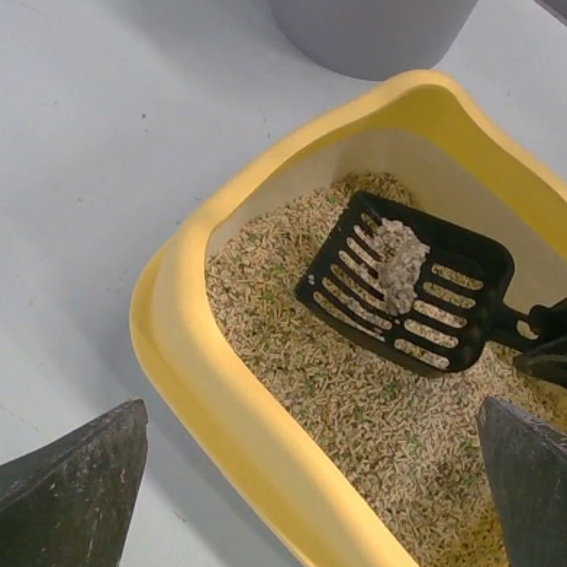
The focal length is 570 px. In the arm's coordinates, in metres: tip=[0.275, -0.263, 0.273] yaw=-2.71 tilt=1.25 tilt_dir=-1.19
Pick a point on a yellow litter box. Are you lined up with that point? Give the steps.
Yellow litter box: at (416, 129)
Going straight down, the gripper lands at: (264, 484)
Gap right in the picture ≈ 0.097 m
Gap up in the picture ≈ 0.237 m
Picture right, in the arm's axes = (cos(yaw), sin(yaw)) = (cos(-2.71), sin(-2.71)) = (-0.908, -0.418)
Picture up, in the arm's axes = (-sin(yaw), cos(yaw)) = (0.418, -0.908)
Move = gap right × picture right + gap up × picture up = 0.097 × (-0.908, -0.418) + 0.237 × (0.418, -0.908) = (0.011, -0.256) m
Goal = tip + move = (0.275, -0.263) + (0.011, -0.256) = (0.286, -0.519) m
Distance to move = √(0.011² + (-0.256)²) = 0.256 m
Lined up (within 0.02 m)? 0.256 ≥ 0.02, so no
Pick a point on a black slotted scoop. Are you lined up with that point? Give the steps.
Black slotted scoop: at (457, 313)
Going straight down, the gripper lands at: (264, 484)
Gap right in the picture ≈ 0.115 m
Gap up in the picture ≈ 0.102 m
Picture right, in the arm's axes = (cos(yaw), sin(yaw)) = (cos(-2.71), sin(-2.71)) = (-0.908, -0.418)
Picture up, in the arm's axes = (-sin(yaw), cos(yaw)) = (0.418, -0.908)
Move = gap right × picture right + gap up × picture up = 0.115 × (-0.908, -0.418) + 0.102 × (0.418, -0.908) = (-0.062, -0.141) m
Goal = tip + move = (0.275, -0.263) + (-0.062, -0.141) = (0.213, -0.404) m
Distance to move = √((-0.062)² + (-0.141)²) = 0.154 m
Lined up (within 0.02 m)? 0.154 ≥ 0.02, so no
